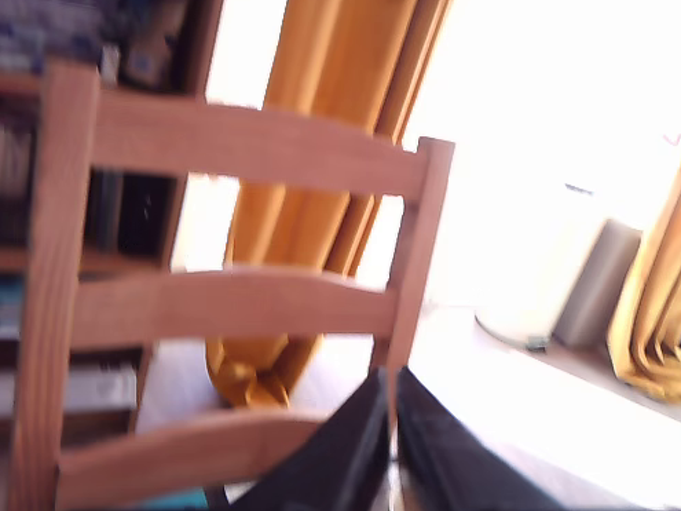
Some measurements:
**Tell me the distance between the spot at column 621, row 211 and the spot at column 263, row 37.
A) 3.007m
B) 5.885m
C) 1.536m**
C

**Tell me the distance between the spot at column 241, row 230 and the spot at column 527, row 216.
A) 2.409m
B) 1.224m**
B

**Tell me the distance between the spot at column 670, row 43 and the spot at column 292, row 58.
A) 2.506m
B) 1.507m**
B

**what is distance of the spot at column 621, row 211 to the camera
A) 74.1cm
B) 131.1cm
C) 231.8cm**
C

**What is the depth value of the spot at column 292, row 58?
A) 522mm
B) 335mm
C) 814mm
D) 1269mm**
D

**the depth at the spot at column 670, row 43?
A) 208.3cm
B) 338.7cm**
A

